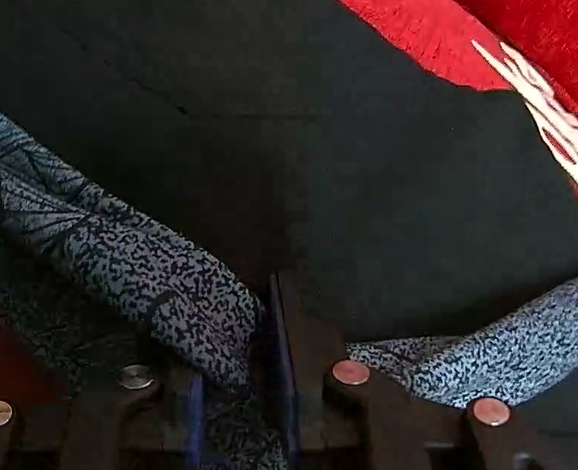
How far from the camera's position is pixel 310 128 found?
148mm

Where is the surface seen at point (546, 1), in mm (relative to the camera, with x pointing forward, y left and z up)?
(363, -263, 217)

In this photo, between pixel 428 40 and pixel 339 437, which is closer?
pixel 339 437

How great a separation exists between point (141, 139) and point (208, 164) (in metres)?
0.020

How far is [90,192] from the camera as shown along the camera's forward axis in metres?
0.101

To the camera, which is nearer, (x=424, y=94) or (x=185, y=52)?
(x=185, y=52)

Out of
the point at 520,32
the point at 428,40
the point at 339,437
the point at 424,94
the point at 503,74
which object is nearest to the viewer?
the point at 339,437

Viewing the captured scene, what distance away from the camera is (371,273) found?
13.8cm

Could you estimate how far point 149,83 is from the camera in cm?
12.9

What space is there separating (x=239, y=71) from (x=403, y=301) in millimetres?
90

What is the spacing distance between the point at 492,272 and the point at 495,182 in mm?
40

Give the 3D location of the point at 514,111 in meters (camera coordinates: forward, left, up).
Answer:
(0.200, -0.111, 0.055)

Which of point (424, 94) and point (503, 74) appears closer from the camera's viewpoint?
point (424, 94)

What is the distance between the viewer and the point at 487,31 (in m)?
0.386

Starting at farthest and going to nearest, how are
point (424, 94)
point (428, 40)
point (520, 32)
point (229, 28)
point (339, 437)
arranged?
point (520, 32) → point (428, 40) → point (424, 94) → point (229, 28) → point (339, 437)

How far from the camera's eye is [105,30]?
0.419ft

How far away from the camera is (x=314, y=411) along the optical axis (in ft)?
0.242

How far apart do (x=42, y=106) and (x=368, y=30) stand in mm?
137

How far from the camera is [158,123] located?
0.127 metres

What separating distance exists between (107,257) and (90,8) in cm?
9.0

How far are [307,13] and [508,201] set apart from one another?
0.113m

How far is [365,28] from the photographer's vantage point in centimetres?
18.5

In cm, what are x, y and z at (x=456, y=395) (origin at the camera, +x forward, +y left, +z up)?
(12.0, -4.8, -4.6)
